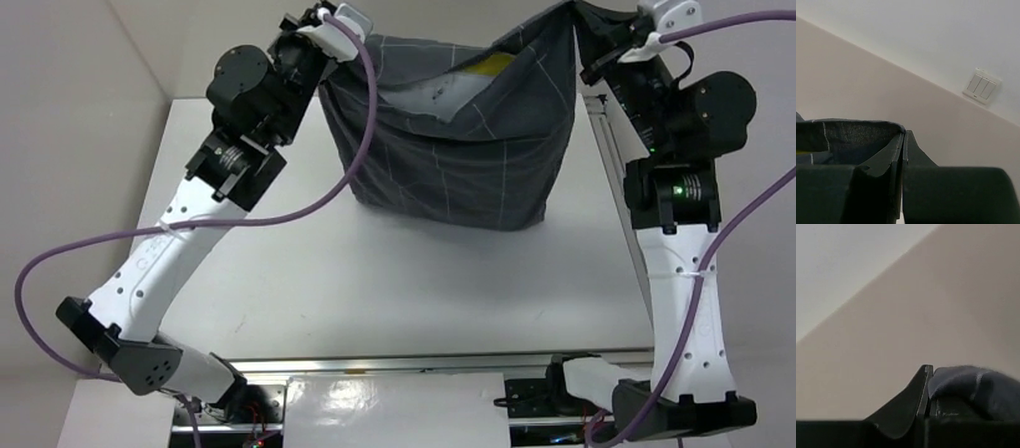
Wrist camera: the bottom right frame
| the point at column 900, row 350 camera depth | 56.9 centimetres |
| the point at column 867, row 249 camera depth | 51.4 centimetres |
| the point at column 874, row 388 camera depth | 60.6 centimetres |
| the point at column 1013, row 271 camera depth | 50.7 centimetres |
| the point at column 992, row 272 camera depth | 50.7 centimetres |
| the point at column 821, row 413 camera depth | 62.6 centimetres |
